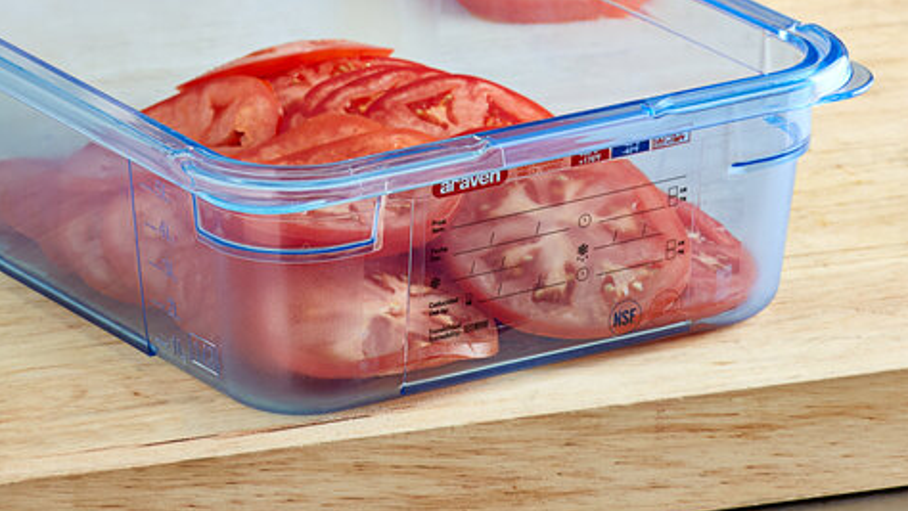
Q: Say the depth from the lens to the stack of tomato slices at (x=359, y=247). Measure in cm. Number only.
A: 91.7
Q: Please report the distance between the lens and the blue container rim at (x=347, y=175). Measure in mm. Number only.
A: 904
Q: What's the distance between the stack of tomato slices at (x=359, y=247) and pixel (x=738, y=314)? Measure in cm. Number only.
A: 15.4
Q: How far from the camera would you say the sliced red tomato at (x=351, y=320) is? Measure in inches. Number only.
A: 36.4
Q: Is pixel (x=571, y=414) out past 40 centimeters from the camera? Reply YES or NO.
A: YES.
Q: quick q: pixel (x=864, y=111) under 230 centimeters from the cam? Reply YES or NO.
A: YES.
